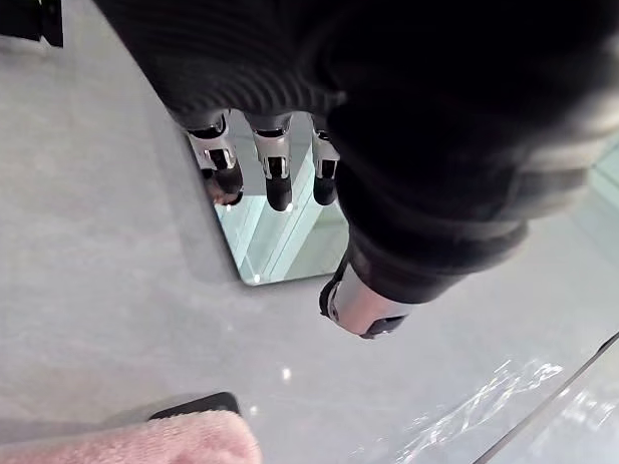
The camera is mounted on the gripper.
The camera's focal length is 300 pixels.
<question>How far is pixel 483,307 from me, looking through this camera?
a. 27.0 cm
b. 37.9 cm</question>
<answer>b.</answer>
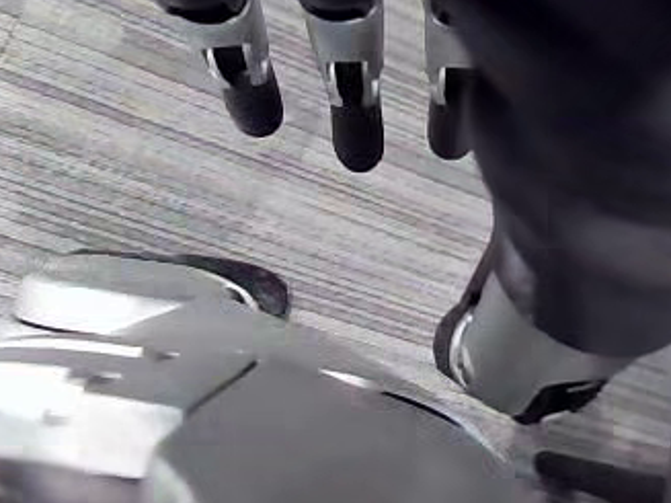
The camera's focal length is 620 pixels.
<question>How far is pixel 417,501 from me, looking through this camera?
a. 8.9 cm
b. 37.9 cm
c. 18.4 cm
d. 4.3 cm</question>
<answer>a.</answer>
